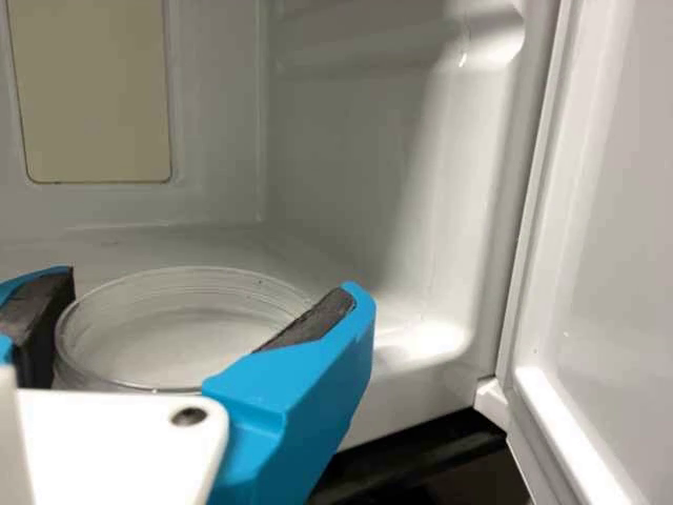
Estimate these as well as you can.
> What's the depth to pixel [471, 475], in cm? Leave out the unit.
22.9
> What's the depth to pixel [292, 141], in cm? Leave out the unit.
37.9
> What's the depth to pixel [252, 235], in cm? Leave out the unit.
40.9
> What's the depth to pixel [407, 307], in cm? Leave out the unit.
25.9
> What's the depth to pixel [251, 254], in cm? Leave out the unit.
36.9
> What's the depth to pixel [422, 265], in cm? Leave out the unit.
24.6
